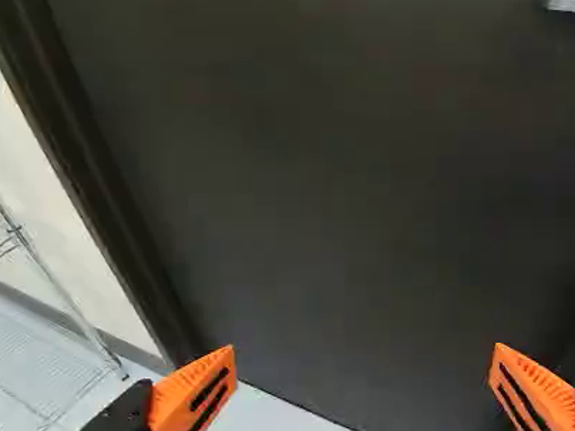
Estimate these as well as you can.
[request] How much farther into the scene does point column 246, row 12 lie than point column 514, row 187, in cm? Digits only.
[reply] 10.3
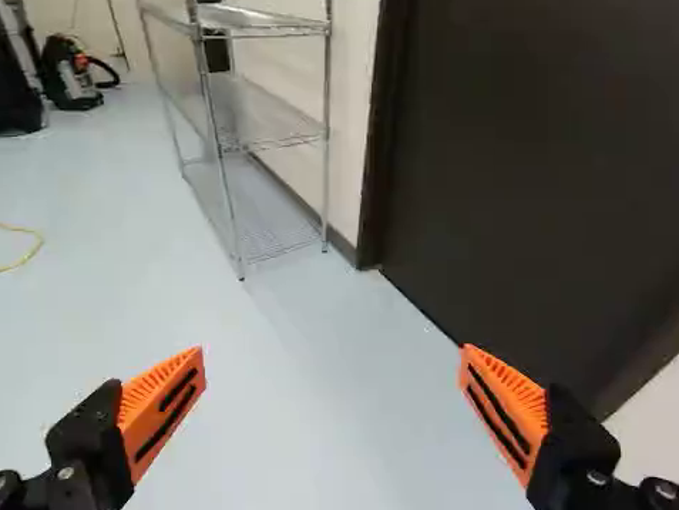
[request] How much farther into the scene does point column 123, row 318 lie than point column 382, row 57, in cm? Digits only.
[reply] 22.7
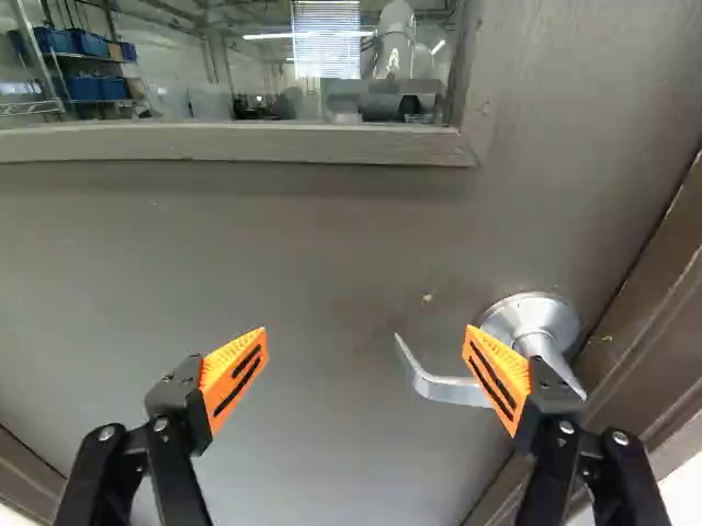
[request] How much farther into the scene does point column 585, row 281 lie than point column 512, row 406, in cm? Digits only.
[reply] 9.0
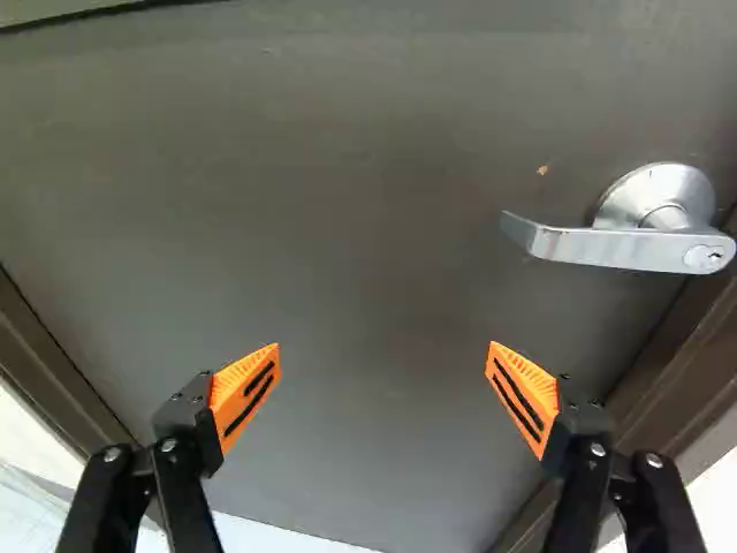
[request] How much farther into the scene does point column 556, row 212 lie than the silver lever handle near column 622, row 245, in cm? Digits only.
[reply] 6.0
